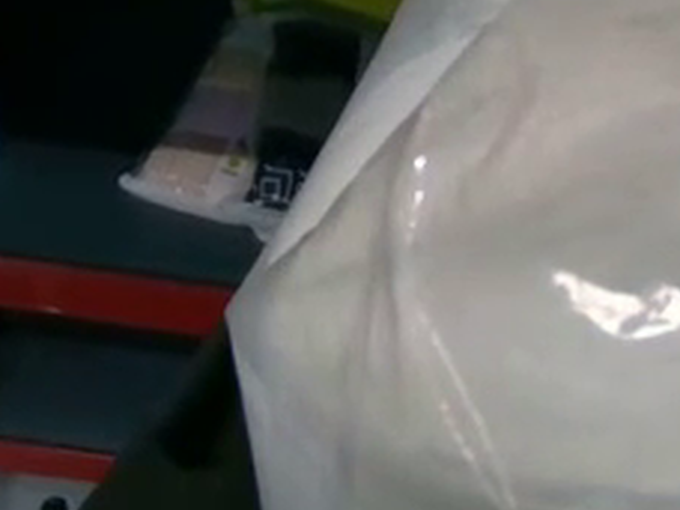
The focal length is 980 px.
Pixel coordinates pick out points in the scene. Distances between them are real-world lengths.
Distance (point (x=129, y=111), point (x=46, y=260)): 0.13 m.
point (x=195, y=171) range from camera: 0.74 m.
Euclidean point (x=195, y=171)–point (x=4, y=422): 0.51 m.
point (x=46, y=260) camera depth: 0.76 m.
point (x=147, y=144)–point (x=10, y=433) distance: 0.47 m.
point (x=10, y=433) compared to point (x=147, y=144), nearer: Point (x=147, y=144).
